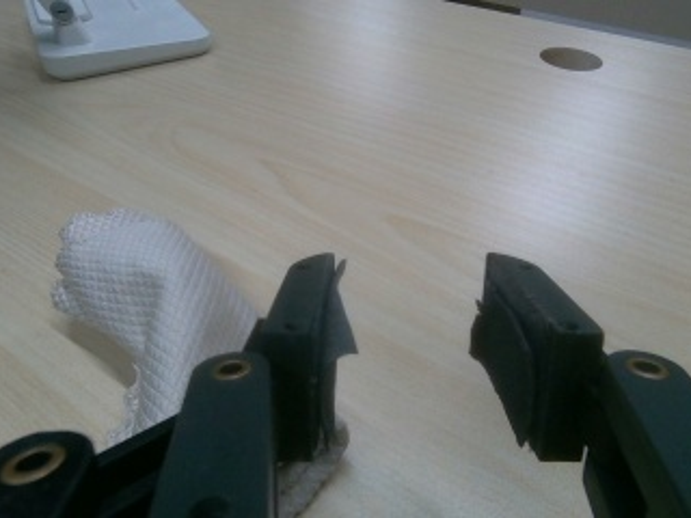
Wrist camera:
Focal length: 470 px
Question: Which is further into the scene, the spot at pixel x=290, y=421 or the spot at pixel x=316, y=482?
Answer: The spot at pixel x=316, y=482 sits farther back.

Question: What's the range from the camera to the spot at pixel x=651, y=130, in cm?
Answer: Approximately 29.4 cm.

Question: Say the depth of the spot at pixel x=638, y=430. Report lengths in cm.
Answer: 5.6 cm.

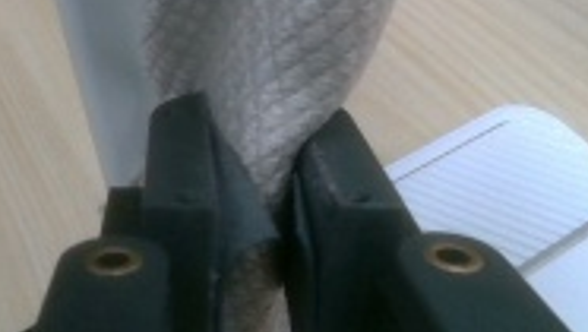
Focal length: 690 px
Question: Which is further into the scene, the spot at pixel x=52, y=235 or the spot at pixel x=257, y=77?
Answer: The spot at pixel x=52, y=235 sits farther back.

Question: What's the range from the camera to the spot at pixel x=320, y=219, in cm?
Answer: Approximately 8.0 cm.

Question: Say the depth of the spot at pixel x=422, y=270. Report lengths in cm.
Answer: 7.1 cm.

